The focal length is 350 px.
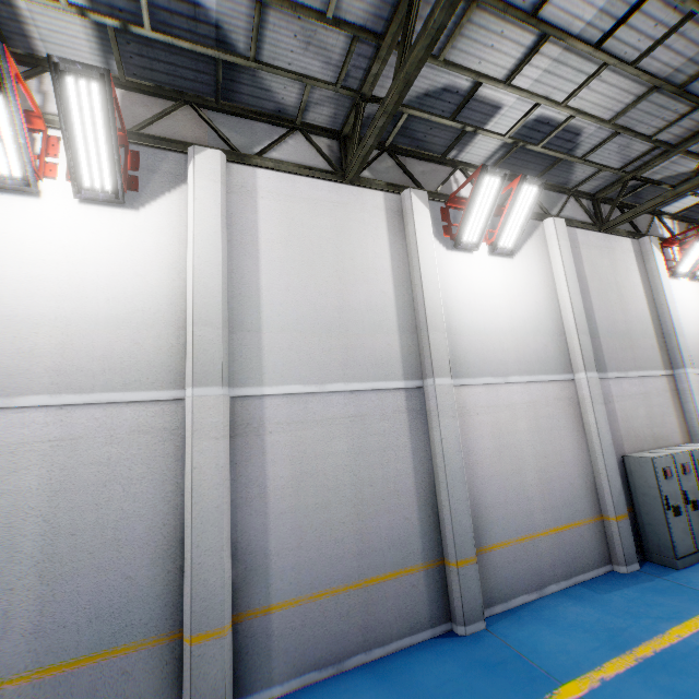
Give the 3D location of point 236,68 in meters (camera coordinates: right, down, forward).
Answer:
(-1.82, -4.52, 5.61)

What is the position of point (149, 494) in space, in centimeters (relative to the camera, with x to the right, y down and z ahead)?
(-264, 191, 461)

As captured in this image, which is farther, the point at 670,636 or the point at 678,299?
the point at 678,299

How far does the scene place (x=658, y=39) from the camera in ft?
18.6

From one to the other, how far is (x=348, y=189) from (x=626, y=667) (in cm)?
851

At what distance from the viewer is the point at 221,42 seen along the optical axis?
5211mm

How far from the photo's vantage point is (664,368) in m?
9.43

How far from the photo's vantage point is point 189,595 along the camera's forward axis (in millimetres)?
4363

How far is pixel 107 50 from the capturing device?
205 inches

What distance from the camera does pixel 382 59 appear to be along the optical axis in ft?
18.0

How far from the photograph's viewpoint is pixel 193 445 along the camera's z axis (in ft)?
15.4

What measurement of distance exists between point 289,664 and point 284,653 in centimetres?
16

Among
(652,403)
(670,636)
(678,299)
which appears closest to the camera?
(670,636)

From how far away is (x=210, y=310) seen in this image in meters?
5.15

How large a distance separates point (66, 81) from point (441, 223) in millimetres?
6379

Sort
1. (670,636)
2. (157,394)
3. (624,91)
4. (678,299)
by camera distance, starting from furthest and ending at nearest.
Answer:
(678,299), (624,91), (670,636), (157,394)

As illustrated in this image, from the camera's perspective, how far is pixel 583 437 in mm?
7770

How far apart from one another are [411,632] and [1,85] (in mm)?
9214

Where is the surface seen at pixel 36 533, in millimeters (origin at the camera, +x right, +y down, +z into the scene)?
(-3690, 2170, 4121)

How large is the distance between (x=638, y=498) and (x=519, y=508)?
327cm

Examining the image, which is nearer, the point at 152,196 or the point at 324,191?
the point at 152,196

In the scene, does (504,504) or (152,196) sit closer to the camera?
(152,196)

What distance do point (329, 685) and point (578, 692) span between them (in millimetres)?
3155
